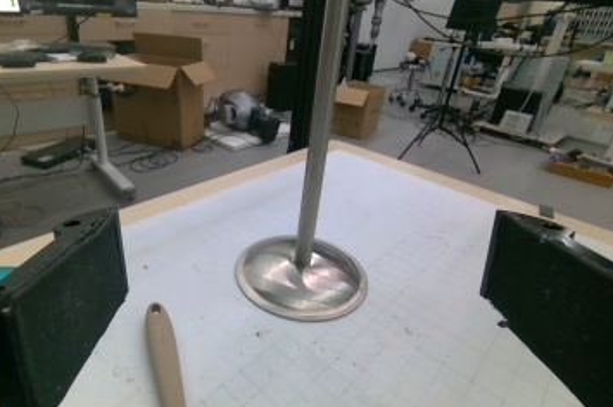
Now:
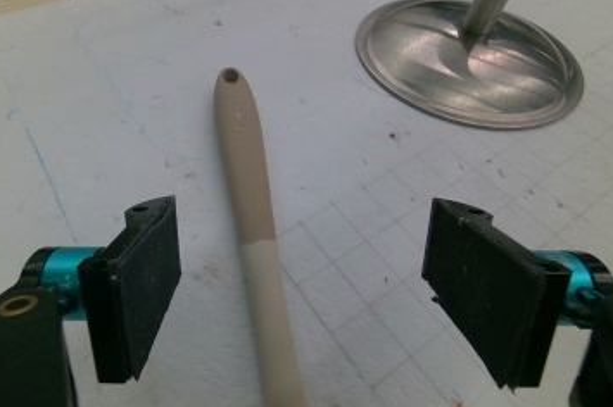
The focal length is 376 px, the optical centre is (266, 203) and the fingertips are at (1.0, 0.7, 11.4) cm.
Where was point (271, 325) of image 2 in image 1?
out of view
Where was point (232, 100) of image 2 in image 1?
[156, 326]
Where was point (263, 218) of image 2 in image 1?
[178, 402]
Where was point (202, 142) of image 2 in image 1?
[138, 355]
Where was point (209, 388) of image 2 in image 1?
out of view
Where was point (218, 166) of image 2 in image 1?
[149, 370]
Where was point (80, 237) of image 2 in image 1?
out of view
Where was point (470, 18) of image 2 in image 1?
[297, 254]
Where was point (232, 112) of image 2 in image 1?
[157, 334]
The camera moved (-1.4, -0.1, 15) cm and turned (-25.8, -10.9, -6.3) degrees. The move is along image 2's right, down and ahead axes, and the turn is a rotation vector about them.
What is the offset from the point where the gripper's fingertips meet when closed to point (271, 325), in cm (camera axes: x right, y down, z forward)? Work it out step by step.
Match in image 1: out of view, so can't triangulate
Depth by eye: about 14.6 cm
Right of the camera = (x - centre x) * depth / focal length = (271 - 266) * 14.6 / 376 = 0.2 cm
Down from the camera = (y - centre y) * depth / focal length = (325 - 203) * 14.6 / 376 = 4.7 cm
From the fingertips = (right, down, depth) - fingertips = (0.2, 4.7, 14.6) - (1.0, 0.7, 11.4) = (-0.8, 4.0, 3.2) cm
Would closing now pinch that exact spot? no
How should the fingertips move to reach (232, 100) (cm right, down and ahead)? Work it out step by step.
Match in image 1: (156, 326)
Lens distortion: small
With the camera's turn undone = (156, 326) rotated by (25.8, 10.9, 6.3) degrees = (231, 143)
Shift in y = 143 - 100 = 43 px
Pixels from centre = 143 - 203 = -60 px
Depth = (focal length * move down - pixels from centre * move ahead) / shift = (376 * (-0.1) - (-60) * 15) / 43 = (-37.6 - (-900)) / 43 = 862.4 / 43 = 20.1 cm
Right of the camera = (x - centre x) * depth / focal length = (232 - 266) * 20.1 / 376 = -1.8 cm
Down from the camera = (y - centre y) * depth / focal length = (100 - 203) * 20.1 / 376 = -5.5 cm
From the fingertips = (right, down, depth) - fingertips = (-1.8, -5.5, 20.1) - (1.0, 0.7, 11.4) = (-2.8, -6.2, 8.7) cm
Would closing now pinch that exact spot? no
